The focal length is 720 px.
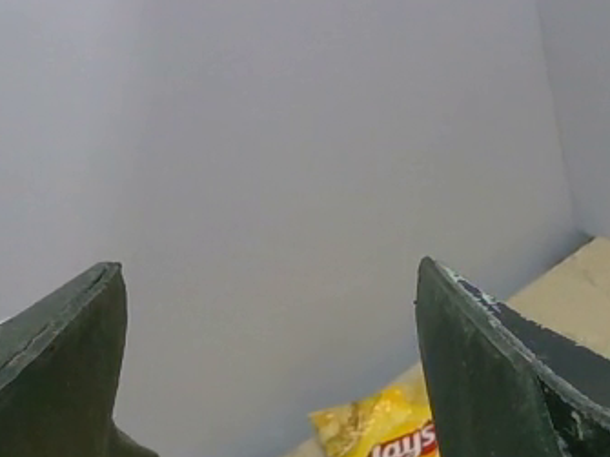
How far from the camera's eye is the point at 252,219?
769 millimetres

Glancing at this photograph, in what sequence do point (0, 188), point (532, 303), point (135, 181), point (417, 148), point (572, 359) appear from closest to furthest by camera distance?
1. point (572, 359)
2. point (0, 188)
3. point (135, 181)
4. point (417, 148)
5. point (532, 303)

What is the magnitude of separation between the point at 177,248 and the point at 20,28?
0.26 meters

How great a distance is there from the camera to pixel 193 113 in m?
0.70

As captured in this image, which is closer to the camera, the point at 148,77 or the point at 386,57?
the point at 148,77

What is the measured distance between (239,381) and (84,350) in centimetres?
72.5

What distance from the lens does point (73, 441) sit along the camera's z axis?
0.11 meters

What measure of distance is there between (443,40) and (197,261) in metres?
0.37

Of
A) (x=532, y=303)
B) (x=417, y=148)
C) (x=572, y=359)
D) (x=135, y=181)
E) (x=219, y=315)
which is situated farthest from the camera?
(x=532, y=303)

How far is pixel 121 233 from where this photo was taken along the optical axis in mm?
705

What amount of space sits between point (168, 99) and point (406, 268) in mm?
371

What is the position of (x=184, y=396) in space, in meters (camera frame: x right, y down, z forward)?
(-0.133, 0.184, 0.795)

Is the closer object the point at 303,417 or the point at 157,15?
the point at 157,15

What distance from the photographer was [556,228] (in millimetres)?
993

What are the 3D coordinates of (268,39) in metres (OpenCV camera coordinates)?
(-0.037, -0.192, 0.717)

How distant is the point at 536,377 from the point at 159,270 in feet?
2.21

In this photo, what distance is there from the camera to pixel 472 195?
2.968ft

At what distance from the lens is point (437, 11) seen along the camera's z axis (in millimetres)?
800

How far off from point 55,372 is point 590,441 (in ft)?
0.23

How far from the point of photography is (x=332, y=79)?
0.76m

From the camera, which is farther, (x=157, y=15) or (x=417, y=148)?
(x=417, y=148)

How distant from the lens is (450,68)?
0.83 m

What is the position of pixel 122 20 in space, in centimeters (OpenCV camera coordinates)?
(-16.8, -19.2, 64.5)
